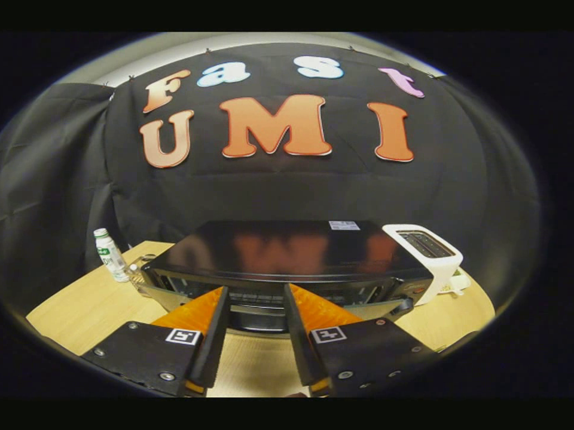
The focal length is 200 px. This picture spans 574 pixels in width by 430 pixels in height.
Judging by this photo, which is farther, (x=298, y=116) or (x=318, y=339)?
(x=298, y=116)

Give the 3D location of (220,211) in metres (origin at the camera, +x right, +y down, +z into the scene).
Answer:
(-0.266, -0.020, 0.760)

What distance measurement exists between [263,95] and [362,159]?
17.54 inches

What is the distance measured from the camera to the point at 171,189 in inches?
30.00

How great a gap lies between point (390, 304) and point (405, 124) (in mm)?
727

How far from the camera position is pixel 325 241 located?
0.294 meters

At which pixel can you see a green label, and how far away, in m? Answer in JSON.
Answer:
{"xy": [111, 255], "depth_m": 0.379}

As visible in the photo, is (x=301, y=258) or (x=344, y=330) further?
(x=301, y=258)

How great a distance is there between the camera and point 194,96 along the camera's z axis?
0.612 m

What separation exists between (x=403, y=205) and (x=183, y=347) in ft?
2.588

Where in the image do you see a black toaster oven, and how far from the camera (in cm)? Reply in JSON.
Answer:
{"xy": [287, 251], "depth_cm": 26.4}

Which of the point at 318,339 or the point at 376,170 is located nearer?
the point at 318,339

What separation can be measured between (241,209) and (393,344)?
73.1cm

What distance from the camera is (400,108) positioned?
1.787 feet

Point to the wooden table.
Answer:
[90, 304]

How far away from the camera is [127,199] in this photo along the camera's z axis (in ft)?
2.659

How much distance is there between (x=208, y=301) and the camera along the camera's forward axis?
0.116 meters

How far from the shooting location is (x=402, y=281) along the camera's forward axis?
18.1 cm

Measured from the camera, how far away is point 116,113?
61.8 centimetres

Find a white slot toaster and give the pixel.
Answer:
[431,257]

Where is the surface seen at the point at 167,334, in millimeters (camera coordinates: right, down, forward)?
(-54, 65, 62)
